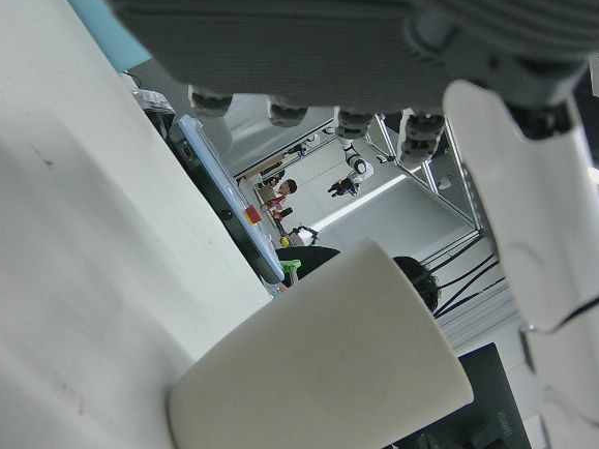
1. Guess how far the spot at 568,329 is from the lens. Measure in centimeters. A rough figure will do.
8 centimetres.
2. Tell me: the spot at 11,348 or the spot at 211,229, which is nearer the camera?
The spot at 11,348.
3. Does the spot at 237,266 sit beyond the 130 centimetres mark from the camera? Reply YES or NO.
NO.
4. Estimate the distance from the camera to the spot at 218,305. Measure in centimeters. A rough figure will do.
36 centimetres.
